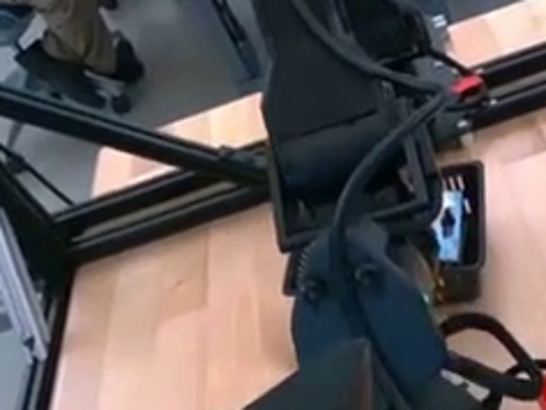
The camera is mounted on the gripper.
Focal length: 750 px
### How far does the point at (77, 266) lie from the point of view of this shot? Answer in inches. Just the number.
30.7

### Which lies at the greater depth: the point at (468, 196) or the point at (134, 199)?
point at (134, 199)

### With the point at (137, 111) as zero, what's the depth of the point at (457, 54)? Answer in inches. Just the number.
-66.8

